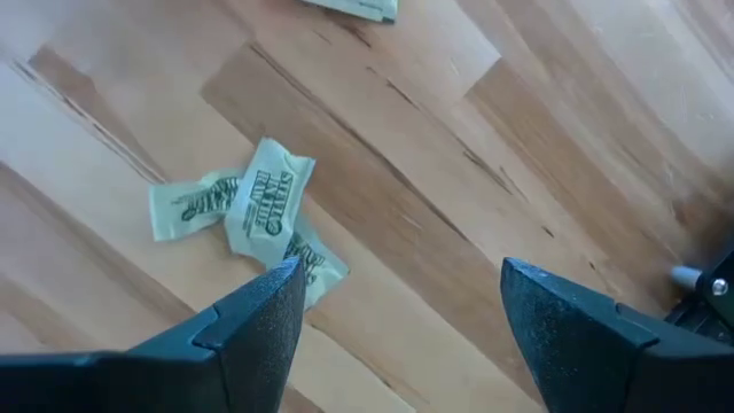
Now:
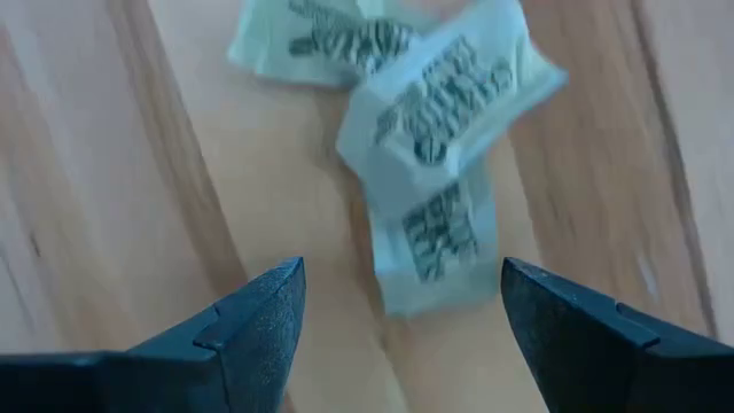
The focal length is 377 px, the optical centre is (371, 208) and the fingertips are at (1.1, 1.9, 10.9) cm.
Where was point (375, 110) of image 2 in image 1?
[239, 223]
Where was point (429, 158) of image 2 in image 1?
[275, 231]
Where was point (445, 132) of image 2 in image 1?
[276, 216]
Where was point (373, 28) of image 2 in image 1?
[217, 185]
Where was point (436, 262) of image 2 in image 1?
[308, 273]
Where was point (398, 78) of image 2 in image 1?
[241, 203]
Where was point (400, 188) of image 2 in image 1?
[270, 251]
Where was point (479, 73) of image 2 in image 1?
[276, 182]
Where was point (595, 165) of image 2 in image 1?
[356, 187]
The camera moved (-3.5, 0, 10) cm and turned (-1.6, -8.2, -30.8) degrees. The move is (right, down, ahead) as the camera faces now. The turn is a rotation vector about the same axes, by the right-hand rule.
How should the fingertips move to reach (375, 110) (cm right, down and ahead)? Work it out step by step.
Match in image 1: (239, 223)
Lens distortion: small
Corrected for the turn = (239, 223) rotated by (1.6, 8.2, 30.8) degrees = (308, 159)
Disparity in x = 308 − 375 = -67 px
Pixels from centre = 308 − 371 = -63 px
Depth = (focal length × move right − pixels from centre × move ahead) / disparity = (377 × (-3.5) − (-63) × 10) / (-67) = (-1319.5 − (-630)) / (-67) = -689.5 / (-67) = 10.3 cm
Right of the camera = (x − centre x) × depth / focal length = (375 − 371) × 10.3 / 377 = 0.1 cm
Down from the camera = (y − centre y) × depth / focal length = (110 − 208) × 10.3 / 377 = -2.7 cm
From the fingertips = (right, down, depth) − fingertips = (0.1, -2.7, 10.3) − (1.1, 1.9, 10.9) = (-1.0, -4.6, -0.6) cm
Between the fingers? no
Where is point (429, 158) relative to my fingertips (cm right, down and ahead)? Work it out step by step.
Match in image 1: (275, 231)
Lens distortion: small
Corrected for the turn = (275, 231) rotated by (1.6, 8.2, 30.8) degrees = (333, 183)
Disparity in x = 333 − 429 = -96 px
Pixels from centre = 333 − 371 = -38 px
Depth = (focal length × move right − pixels from centre × move ahead) / disparity = (377 × (-3.5) − (-38) × 10) / (-96) = (-1319.5 − (-380)) / (-96) = -939.5 / (-96) = 9.8 cm
Right of the camera = (x − centre x) × depth / focal length = (429 − 371) × 9.8 / 377 = 1.5 cm
Down from the camera = (y − centre y) × depth / focal length = (158 − 208) × 9.8 / 377 = -1.3 cm
From the fingertips = (right, down, depth) − fingertips = (1.5, -1.3, 9.8) − (1.1, 1.9, 10.9) = (0.4, -3.2, -1.1) cm
Between the fingers? no
